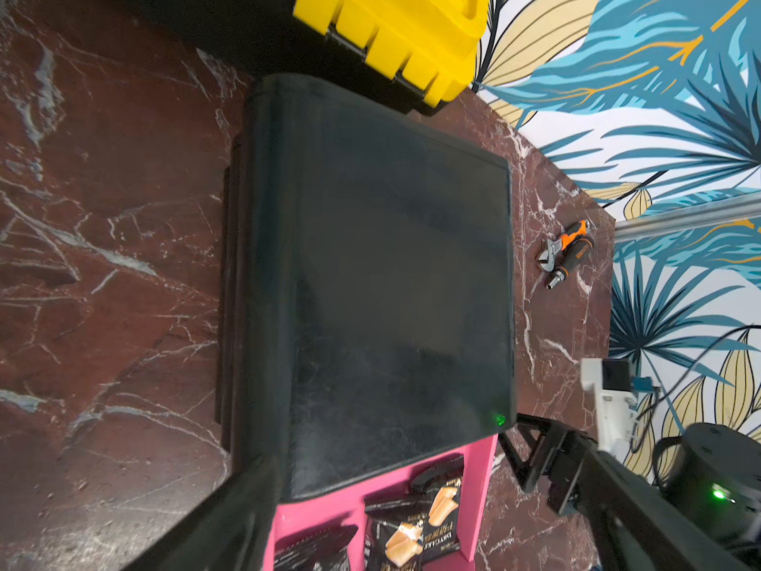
gripper to the pink plastic drawer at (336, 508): go left or go right?
A. right B. left

B.

Quick sanity check: is the yellow toolbox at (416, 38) closer than 50 centimetres to the end effector tips?
A. Yes B. No

A.

fingertips to the pink plastic drawer, forward component along the approach axis only?
A. 2 centimetres B. 4 centimetres C. 1 centimetre D. 7 centimetres

D.

Before grasping, in my camera's picture, do I need to go up or down to point straight at the pink plastic drawer?
A. down B. up

A.

